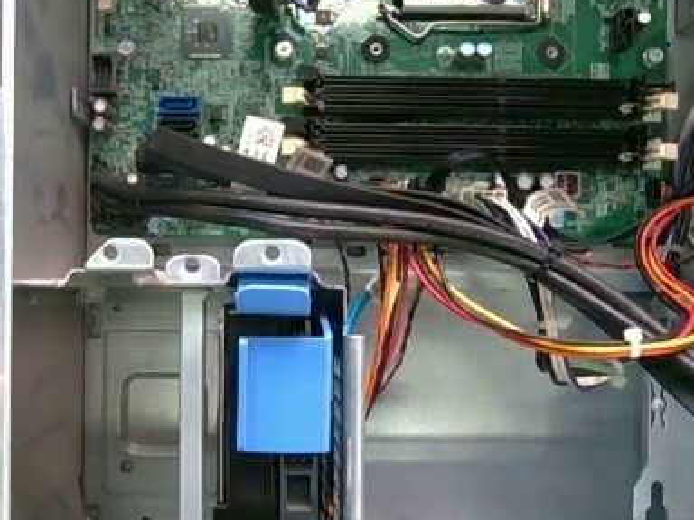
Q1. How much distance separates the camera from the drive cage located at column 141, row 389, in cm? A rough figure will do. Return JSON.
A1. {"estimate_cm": 30}

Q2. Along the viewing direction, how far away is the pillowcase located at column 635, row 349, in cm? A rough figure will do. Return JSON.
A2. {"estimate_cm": null}

